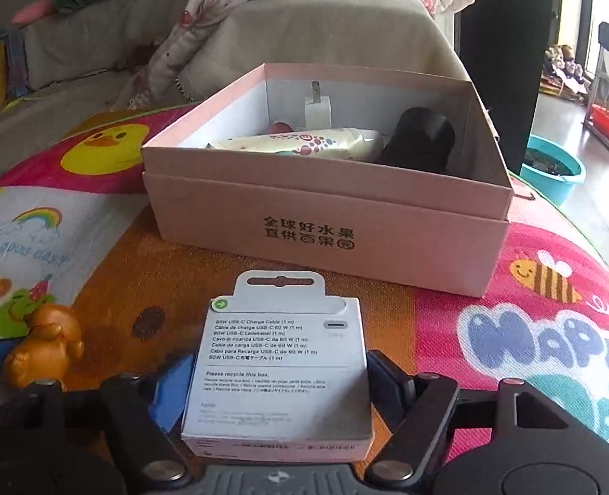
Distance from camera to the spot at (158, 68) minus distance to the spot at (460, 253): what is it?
32.1 centimeters
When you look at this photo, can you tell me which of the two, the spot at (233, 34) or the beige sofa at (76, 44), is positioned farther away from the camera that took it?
the beige sofa at (76, 44)
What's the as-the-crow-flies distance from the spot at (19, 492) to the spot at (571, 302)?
25.5 centimeters
